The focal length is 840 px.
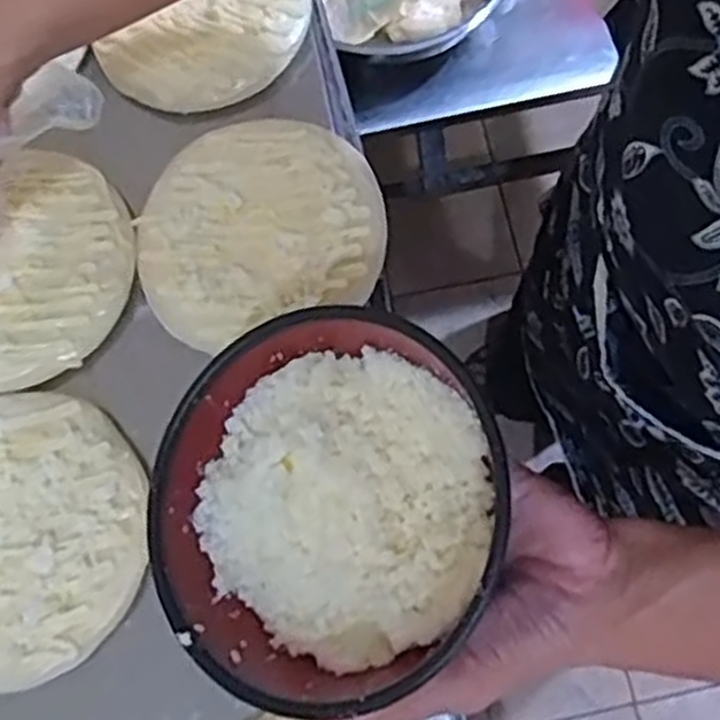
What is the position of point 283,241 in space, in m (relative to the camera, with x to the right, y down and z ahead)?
(-0.044, -0.073, 0.493)

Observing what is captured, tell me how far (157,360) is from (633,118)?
0.536m

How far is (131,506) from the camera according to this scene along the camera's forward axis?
475 millimetres

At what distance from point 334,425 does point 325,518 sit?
37mm

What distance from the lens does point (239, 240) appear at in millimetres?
498

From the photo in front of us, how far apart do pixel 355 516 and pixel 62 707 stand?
8.42 inches

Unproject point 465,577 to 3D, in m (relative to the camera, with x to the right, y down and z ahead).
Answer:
(0.042, 0.079, 0.342)

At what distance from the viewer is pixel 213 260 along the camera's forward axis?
0.497 m

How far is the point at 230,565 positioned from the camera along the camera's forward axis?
14.66 inches

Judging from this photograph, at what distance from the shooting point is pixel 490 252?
4.217ft

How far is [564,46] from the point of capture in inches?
30.76

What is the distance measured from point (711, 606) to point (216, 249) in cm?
31.4

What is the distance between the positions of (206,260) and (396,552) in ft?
0.729

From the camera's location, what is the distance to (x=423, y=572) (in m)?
0.347

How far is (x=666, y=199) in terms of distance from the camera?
0.296 m

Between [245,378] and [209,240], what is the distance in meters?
0.157

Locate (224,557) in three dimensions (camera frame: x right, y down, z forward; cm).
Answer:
(-5.5, 7.7, 37.2)

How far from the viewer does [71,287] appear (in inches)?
19.75
